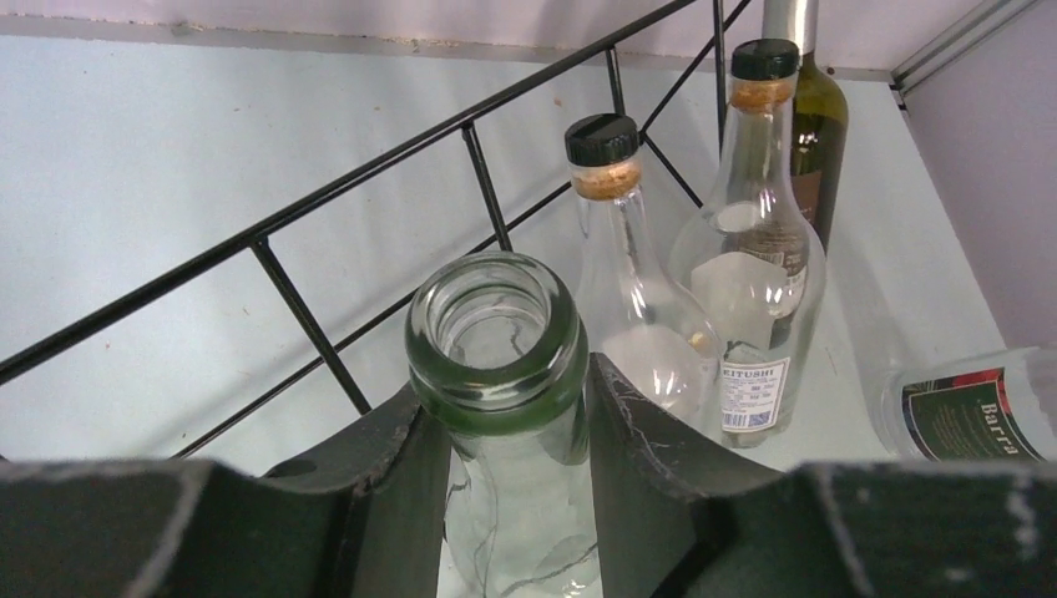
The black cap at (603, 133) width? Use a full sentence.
The span of the black cap at (603, 133) from edge to edge is 27 mm.
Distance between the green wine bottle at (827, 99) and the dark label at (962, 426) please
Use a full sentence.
Taking depth into account, the green wine bottle at (827, 99) and the dark label at (962, 426) are 282 mm apart.
